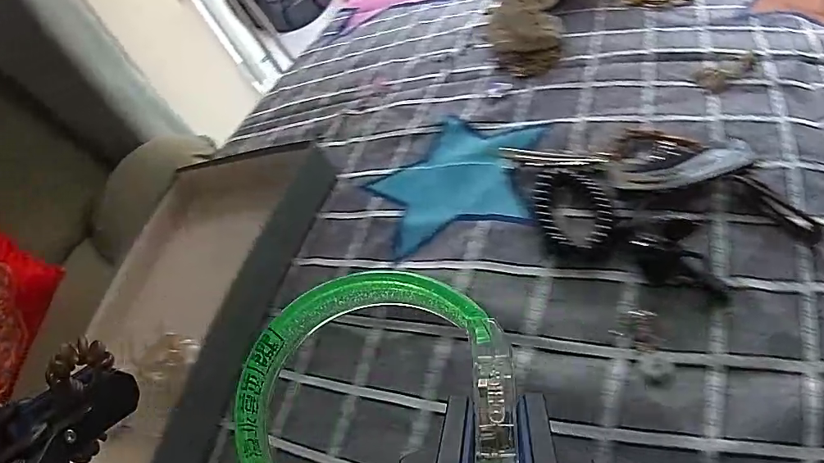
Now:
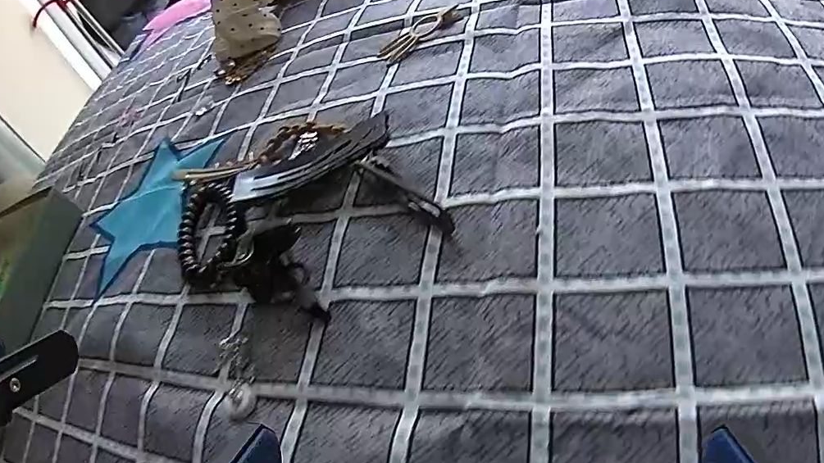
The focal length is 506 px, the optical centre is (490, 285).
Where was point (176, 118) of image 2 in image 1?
[455, 98]
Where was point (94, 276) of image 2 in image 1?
[385, 239]
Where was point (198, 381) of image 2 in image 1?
[585, 348]
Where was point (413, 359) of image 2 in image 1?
[808, 337]
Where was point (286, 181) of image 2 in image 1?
[666, 180]
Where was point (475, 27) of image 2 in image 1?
[776, 75]
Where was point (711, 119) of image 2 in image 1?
out of view
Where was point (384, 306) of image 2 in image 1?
[776, 296]
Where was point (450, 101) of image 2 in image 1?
[781, 138]
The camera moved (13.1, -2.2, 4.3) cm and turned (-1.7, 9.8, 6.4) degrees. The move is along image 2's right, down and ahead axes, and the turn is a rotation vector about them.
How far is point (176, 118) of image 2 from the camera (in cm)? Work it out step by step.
Match in image 1: (455, 98)
Lens distortion: too large to triangulate
Depth ≈ 31.3 cm
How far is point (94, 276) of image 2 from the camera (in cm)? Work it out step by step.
Match in image 1: (385, 239)
Lens distortion: too large to triangulate
Depth ≈ 24.6 cm
